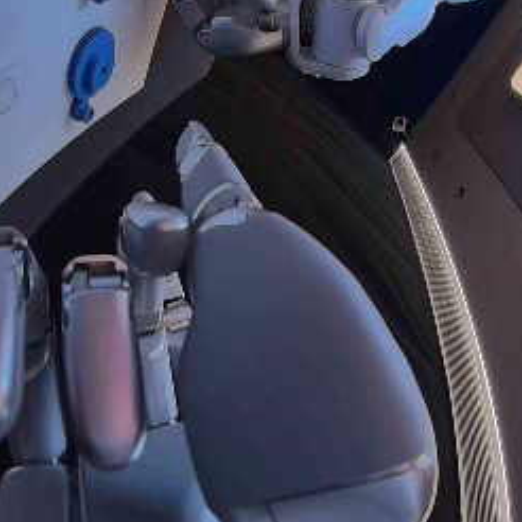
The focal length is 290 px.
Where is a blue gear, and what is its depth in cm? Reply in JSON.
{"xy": [94, 64], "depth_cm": 23.1}
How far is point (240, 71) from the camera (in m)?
1.85
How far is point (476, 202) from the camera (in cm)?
188.7
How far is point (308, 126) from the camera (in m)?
2.03
